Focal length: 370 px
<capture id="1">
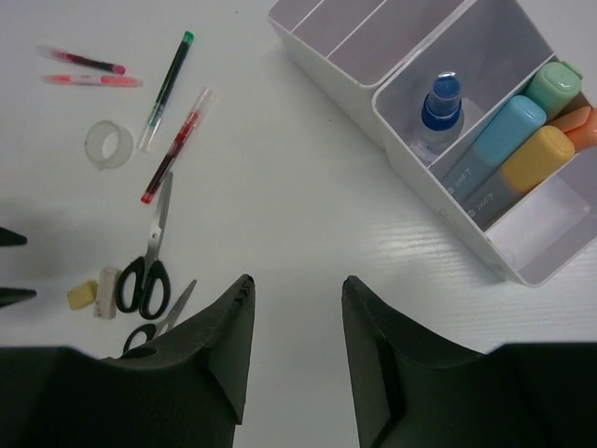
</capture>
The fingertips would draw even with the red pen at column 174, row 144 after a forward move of 9.7 inches.
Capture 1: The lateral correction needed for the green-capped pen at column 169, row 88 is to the left.
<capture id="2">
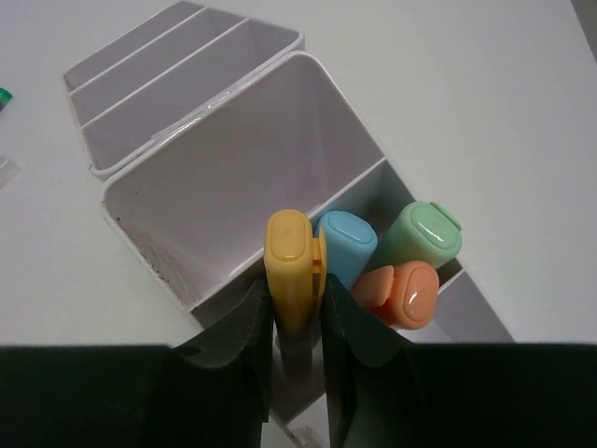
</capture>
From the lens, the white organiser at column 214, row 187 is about 6.3 inches away.
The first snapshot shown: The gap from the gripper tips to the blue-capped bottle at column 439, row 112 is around 5.4 inches.
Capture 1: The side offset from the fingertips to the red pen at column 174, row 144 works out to 5.2 inches to the left.
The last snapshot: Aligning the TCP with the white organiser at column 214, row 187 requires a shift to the left.
